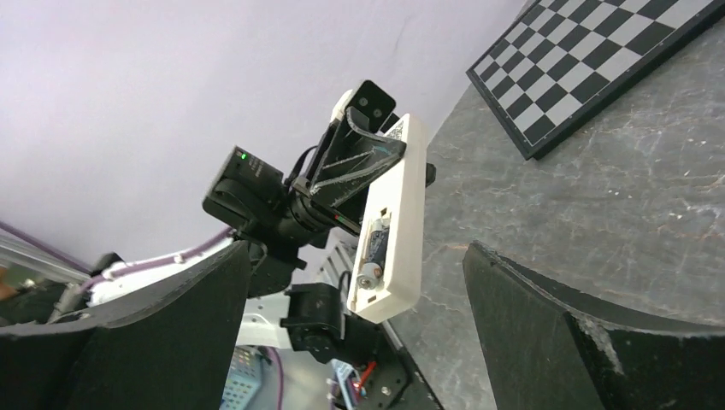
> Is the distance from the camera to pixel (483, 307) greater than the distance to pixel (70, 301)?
no
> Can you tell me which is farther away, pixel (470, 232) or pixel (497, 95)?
pixel (497, 95)
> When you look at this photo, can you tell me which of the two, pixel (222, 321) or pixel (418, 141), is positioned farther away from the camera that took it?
pixel (418, 141)
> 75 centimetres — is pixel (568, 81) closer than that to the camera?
yes
